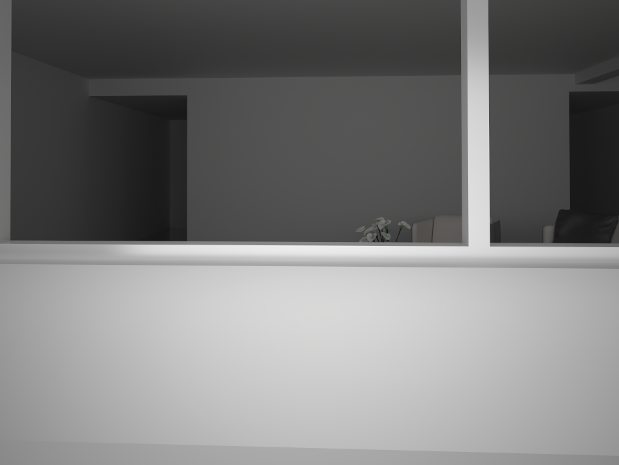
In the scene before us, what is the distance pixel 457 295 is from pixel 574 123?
9628 mm

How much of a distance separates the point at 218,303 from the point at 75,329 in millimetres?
664

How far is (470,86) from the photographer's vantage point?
2.16 metres

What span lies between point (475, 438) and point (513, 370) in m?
0.34

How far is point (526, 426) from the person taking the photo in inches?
103

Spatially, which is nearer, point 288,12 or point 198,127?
point 288,12

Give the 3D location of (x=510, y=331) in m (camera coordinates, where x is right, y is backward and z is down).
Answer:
(0.87, -2.57, 0.42)

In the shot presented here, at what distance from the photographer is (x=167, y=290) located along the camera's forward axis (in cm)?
262

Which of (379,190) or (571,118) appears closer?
(379,190)

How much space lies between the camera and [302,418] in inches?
105

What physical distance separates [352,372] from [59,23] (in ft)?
13.2

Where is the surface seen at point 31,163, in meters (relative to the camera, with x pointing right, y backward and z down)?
(-3.18, -6.47, -0.78)

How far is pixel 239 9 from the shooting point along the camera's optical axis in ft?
14.4

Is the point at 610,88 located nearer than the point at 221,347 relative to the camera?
No

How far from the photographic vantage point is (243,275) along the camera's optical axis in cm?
260

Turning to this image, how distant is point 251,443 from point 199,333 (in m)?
0.53

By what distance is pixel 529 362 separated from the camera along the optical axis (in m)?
2.58

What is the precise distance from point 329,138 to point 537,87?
114 inches

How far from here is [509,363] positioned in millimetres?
2589

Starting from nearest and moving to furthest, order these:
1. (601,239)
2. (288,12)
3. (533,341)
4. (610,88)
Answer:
(533,341) → (288,12) → (601,239) → (610,88)

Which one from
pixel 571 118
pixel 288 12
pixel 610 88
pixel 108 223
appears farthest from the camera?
pixel 571 118

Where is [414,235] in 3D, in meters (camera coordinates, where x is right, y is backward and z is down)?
(1.09, -6.03, 0.02)

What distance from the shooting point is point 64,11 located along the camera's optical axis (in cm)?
443
